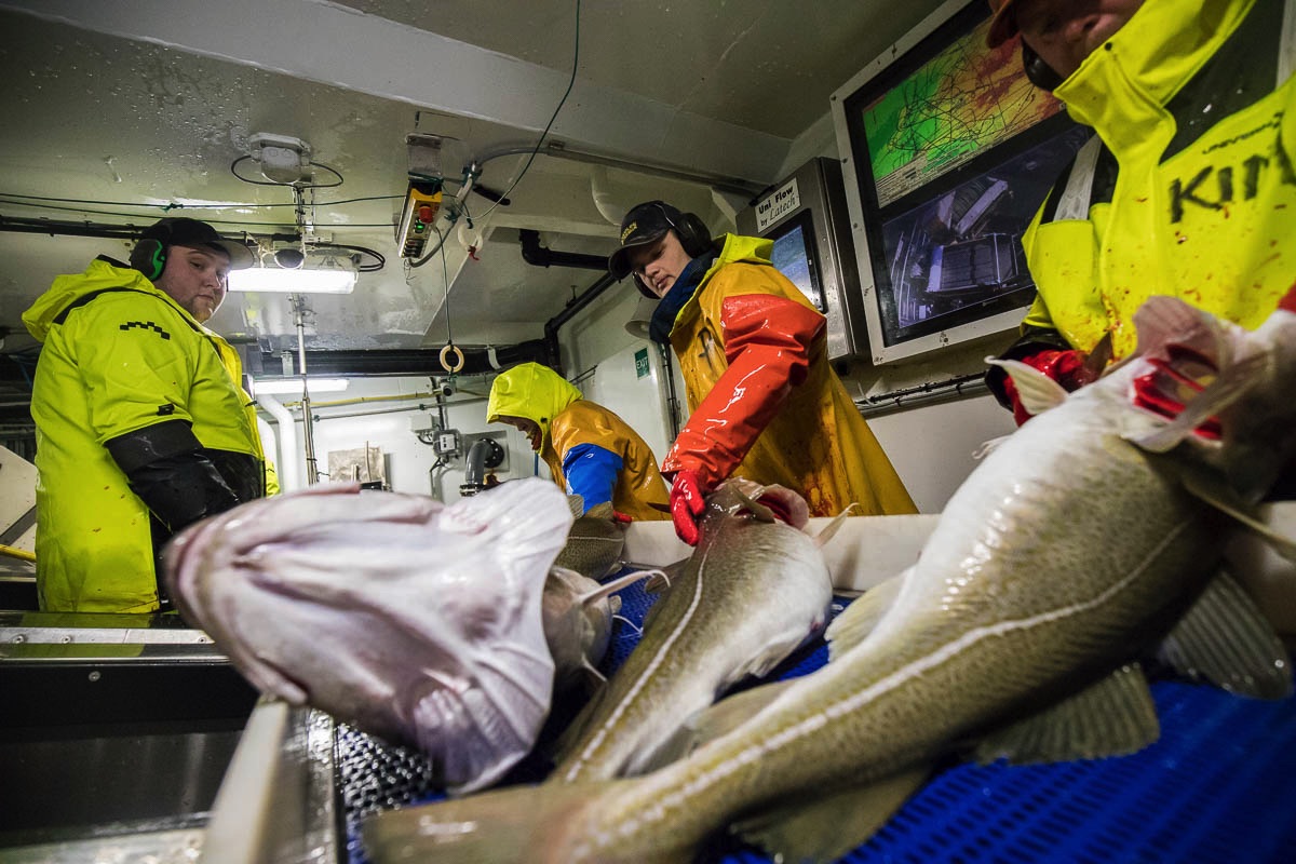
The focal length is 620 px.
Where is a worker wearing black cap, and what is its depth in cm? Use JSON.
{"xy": [135, 417], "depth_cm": 131.8}
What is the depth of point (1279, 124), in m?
0.832
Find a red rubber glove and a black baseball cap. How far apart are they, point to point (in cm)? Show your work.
Red rubber glove: pixel (746, 385), depth ~ 119.8 cm
Black baseball cap: pixel (197, 239), depth ~ 165.7 cm
Difference in the image plane ~ 145.8 cm
Depth difference = 165.7 - 119.8 = 45.9 cm
Distance = sqrt(difference in the image plane**2 + depth difference**2) = sqrt(145.8**2 + 45.9**2) = 152.9 cm
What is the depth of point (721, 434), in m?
1.159
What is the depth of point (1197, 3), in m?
0.869
